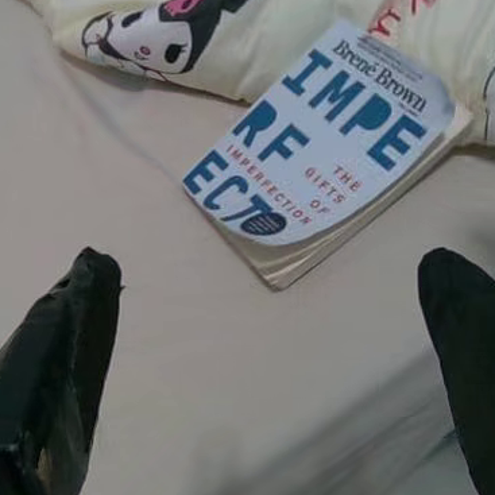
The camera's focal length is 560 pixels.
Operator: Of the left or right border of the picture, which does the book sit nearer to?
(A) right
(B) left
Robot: A
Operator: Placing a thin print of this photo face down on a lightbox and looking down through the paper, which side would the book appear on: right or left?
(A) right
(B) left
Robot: B
